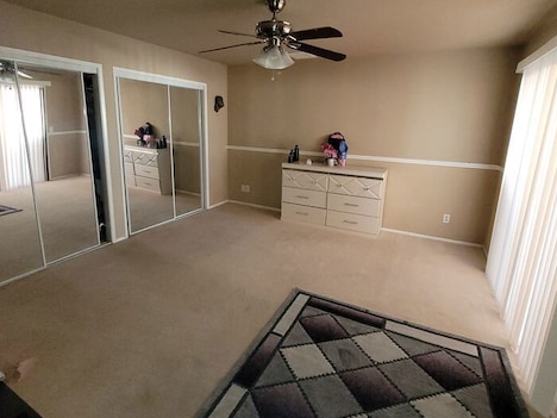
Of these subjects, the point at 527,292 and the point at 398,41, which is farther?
the point at 398,41

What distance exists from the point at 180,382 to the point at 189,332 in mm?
433

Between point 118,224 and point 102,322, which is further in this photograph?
point 118,224

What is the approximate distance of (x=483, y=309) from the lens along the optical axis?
2.71 meters

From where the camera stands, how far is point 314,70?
433 centimetres

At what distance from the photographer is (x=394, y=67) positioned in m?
3.87

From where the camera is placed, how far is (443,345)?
7.34 feet

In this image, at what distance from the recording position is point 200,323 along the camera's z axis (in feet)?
7.78

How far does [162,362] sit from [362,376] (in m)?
1.30

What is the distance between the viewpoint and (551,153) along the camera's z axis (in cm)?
199

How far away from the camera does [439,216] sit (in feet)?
13.4

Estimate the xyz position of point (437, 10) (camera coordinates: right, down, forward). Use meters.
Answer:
(1.32, -1.67, 2.33)

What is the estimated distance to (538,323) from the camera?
193 cm

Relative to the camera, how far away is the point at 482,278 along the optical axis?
127 inches

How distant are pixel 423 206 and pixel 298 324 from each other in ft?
8.97

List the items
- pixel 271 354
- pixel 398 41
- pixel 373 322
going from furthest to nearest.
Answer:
pixel 398 41 > pixel 373 322 > pixel 271 354

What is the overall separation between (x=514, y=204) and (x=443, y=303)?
3.61ft

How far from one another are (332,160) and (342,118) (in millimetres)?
652

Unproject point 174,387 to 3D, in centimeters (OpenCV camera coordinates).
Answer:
(-63, 106, 183)

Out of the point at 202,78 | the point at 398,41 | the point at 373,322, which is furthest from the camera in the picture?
the point at 202,78

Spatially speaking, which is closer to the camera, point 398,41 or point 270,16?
point 270,16

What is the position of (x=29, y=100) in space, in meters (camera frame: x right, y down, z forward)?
(-2.58, -1.13, 2.89)

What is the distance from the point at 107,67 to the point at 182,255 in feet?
7.74
